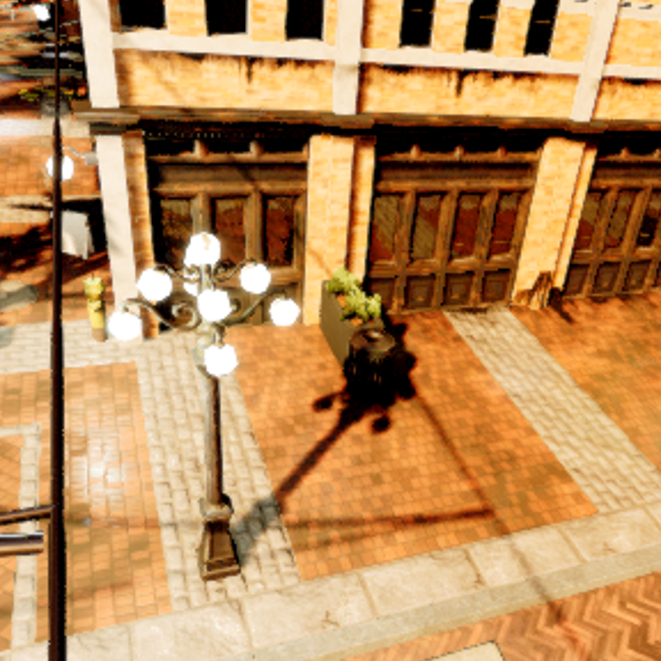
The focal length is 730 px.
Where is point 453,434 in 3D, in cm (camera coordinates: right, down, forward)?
(172, 145, 983)

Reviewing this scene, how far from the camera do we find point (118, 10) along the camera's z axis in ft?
30.6

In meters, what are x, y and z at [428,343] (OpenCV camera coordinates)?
(1.65, 0.23, 11.84)

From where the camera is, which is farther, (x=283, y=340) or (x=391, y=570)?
(x=283, y=340)

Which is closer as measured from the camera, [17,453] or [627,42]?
[17,453]

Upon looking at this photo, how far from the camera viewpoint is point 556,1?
34.7ft

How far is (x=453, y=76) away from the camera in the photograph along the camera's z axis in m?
10.6

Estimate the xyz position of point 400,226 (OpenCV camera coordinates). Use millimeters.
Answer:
(1202, -1649, 11854)

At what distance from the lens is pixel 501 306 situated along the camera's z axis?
13.0 meters

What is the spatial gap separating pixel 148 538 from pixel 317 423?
106 inches

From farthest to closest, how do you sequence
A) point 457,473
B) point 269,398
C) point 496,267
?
point 496,267 → point 269,398 → point 457,473

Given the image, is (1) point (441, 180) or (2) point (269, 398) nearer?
(2) point (269, 398)

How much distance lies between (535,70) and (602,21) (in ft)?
3.90

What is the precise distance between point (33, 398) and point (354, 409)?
4123mm

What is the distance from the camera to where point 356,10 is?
31.7ft

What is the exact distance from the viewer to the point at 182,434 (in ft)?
31.5

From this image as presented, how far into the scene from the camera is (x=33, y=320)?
11818 mm

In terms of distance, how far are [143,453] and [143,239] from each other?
308cm

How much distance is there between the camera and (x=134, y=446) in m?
9.42

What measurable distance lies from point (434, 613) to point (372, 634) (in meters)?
0.68

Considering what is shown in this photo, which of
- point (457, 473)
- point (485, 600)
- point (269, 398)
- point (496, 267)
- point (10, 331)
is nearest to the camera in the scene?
point (485, 600)

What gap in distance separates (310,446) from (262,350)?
2.36 metres

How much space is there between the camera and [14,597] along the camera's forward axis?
745cm
